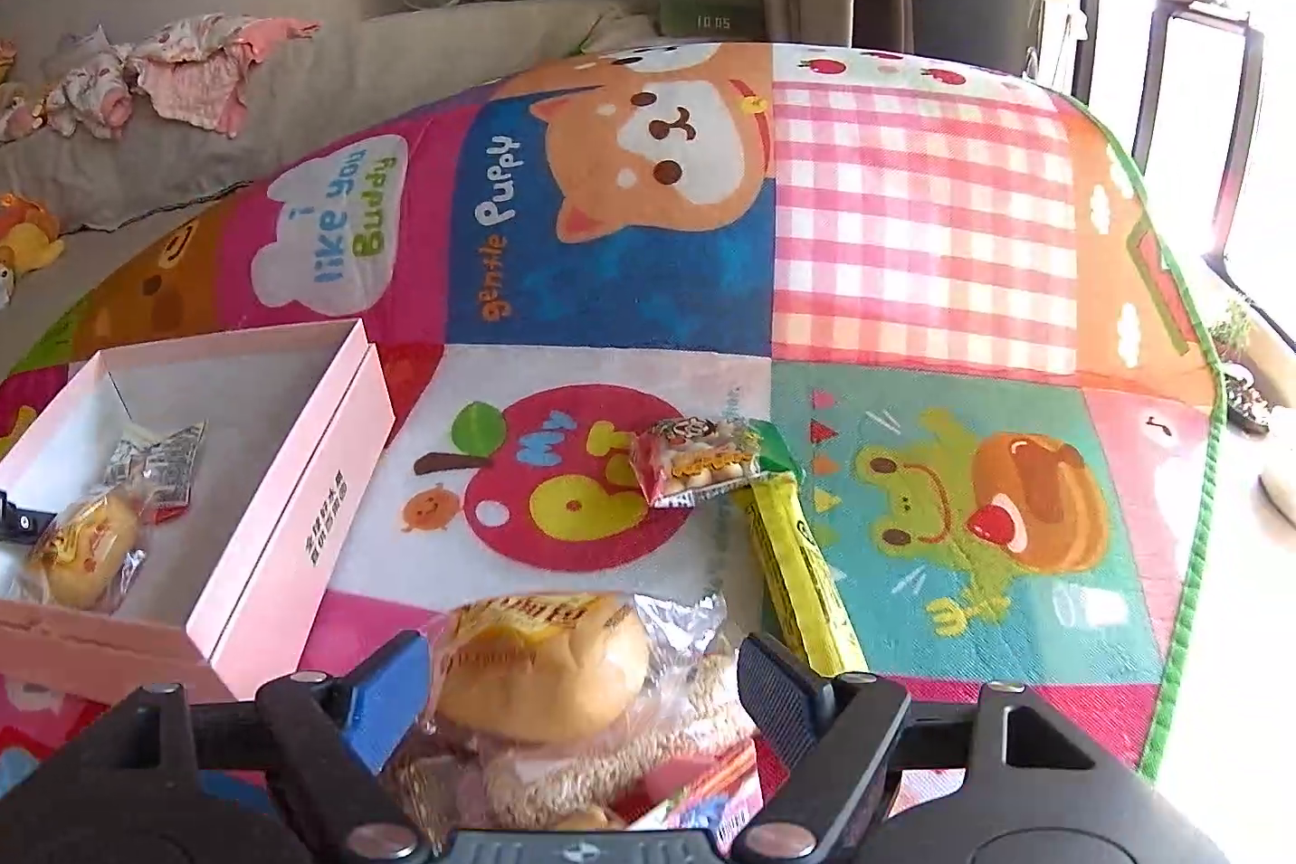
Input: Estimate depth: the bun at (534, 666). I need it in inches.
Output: 7.5 in.
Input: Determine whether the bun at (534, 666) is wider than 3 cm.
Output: Yes.
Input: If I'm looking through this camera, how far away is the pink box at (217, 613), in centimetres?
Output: 20.1 cm or so.
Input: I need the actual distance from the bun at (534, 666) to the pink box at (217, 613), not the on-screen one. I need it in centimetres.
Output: Roughly 10.9 cm.
